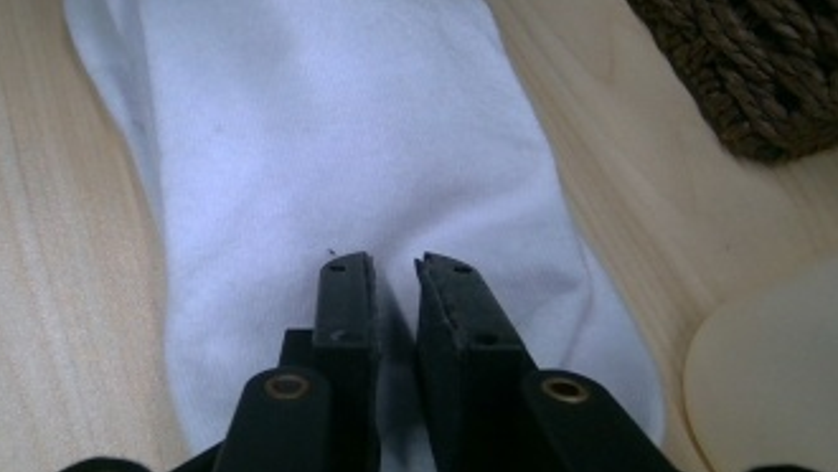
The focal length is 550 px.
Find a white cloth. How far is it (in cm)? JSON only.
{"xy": [316, 100], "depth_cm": 9.6}
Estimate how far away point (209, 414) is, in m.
0.087
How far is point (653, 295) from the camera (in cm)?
12.9
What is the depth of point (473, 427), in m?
0.070
